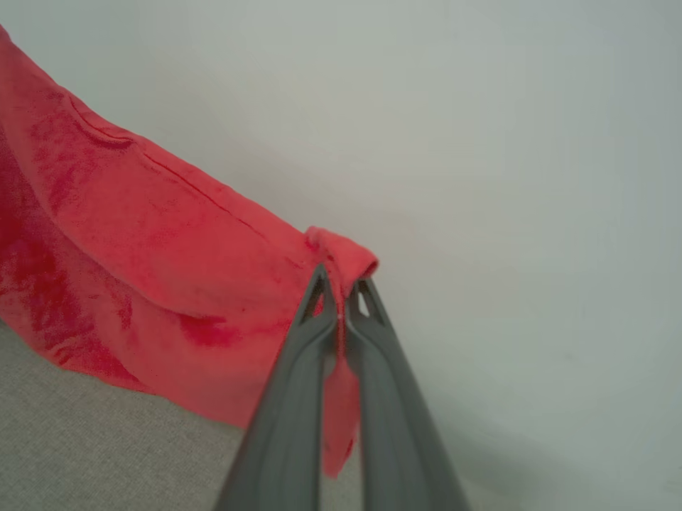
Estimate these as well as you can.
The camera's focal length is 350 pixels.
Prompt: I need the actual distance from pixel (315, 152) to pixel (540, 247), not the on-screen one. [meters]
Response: approx. 0.210 m

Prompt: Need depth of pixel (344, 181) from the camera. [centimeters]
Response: approx. 32.3 cm

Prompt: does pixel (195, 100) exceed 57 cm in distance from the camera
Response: no

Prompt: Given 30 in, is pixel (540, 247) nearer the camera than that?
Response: yes

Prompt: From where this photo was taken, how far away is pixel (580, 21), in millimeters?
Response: approx. 201 mm

